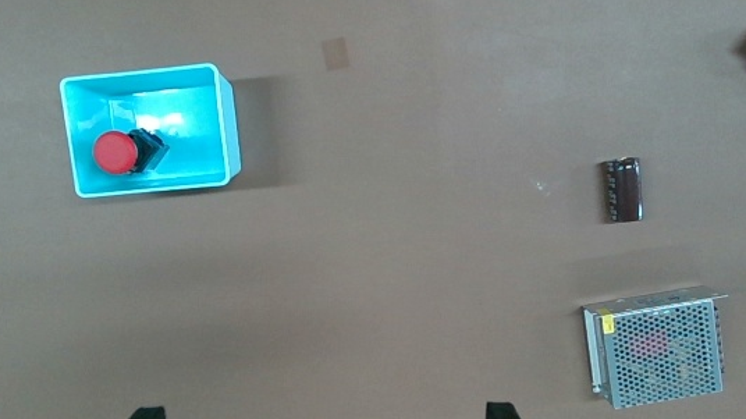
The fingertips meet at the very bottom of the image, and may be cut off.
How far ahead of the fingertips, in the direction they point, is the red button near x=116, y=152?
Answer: The along-axis distance from the fingertips to the red button near x=116, y=152 works out to 12.7 in.
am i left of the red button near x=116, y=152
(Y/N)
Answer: N
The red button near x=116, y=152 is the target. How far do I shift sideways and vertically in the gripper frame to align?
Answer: In the gripper frame, pointing the fingers straight at the red button near x=116, y=152 calls for a shift of 8.3 in to the left and 3.5 in up.
